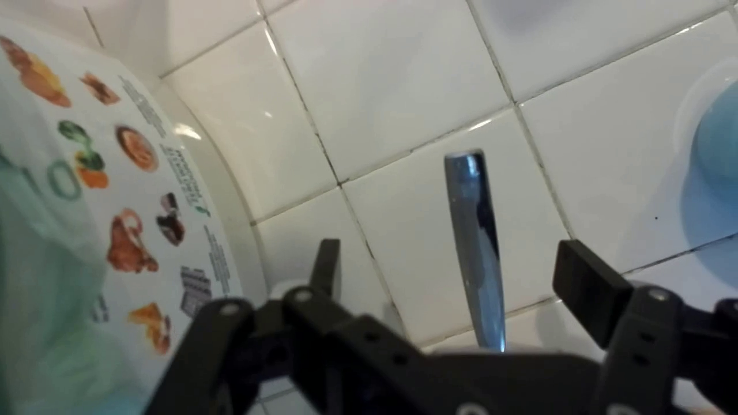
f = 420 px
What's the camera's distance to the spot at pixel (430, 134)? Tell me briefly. The camera is separated from the spot at pixel (430, 134) by 0.247 m.
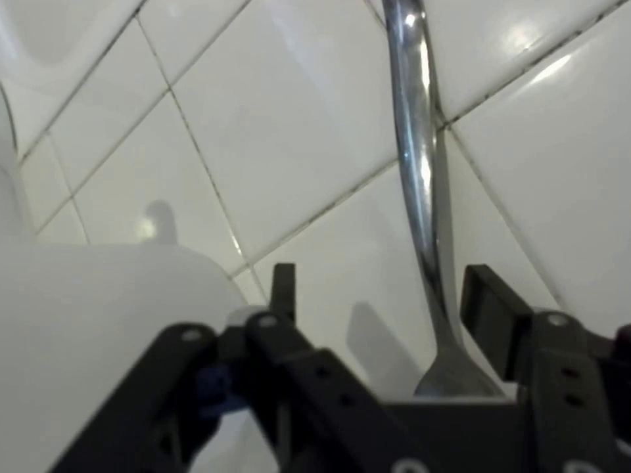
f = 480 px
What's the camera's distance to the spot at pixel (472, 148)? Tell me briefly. The camera is separated from the spot at pixel (472, 148) by 0.179 m.
